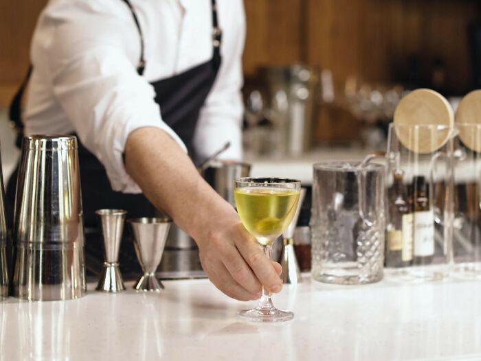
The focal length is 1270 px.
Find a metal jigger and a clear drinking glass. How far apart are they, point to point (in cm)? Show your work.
Metal jigger: pixel (289, 249), depth ~ 150.5 cm
Clear drinking glass: pixel (266, 227), depth ~ 133.2 cm
Offset across the image ~ 4.5 cm
Depth offset = 150.5 - 133.2 = 17.3 cm
Total distance = sqrt(offset across the image**2 + depth offset**2) = sqrt(4.5**2 + 17.3**2) = 17.9 cm
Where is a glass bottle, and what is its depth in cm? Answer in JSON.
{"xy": [398, 226], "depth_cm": 154.2}
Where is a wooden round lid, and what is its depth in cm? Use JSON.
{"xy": [423, 116], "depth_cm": 155.0}
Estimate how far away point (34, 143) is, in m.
1.41
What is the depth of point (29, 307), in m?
1.38
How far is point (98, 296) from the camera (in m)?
1.44
